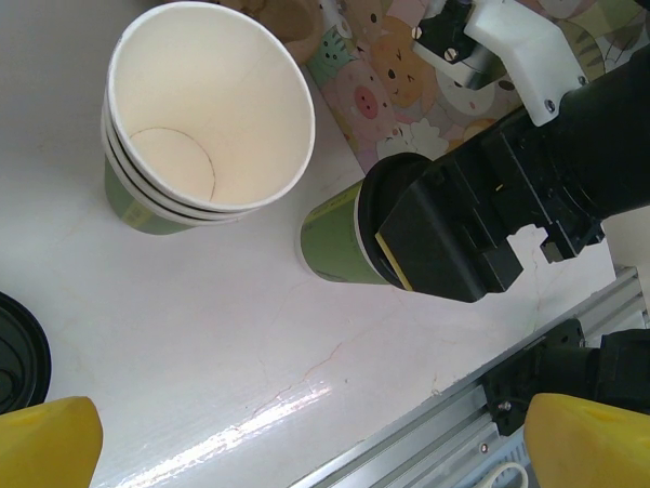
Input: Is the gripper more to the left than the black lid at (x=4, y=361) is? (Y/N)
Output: N
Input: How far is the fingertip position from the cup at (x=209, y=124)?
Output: roughly 20.6 cm
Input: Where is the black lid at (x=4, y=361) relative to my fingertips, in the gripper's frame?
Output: left 15.5 cm; down 6.8 cm; forward 10.0 cm
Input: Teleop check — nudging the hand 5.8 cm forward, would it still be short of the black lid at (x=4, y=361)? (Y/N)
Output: Y
